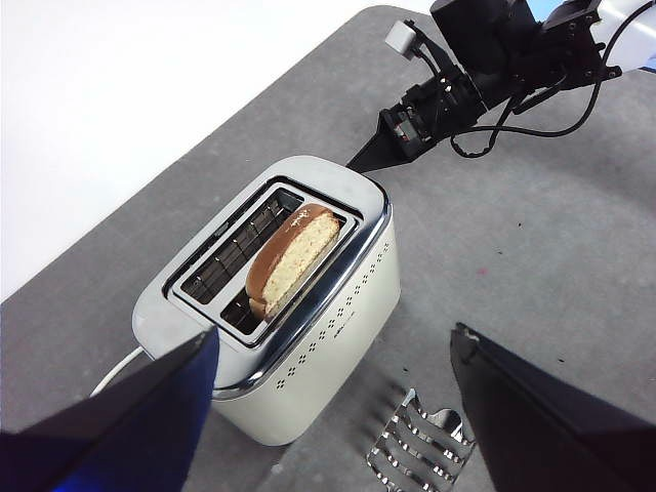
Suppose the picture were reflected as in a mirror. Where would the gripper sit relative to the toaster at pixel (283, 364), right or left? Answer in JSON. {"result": "left"}
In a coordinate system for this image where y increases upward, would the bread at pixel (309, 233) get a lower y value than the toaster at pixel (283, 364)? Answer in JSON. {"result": "no"}
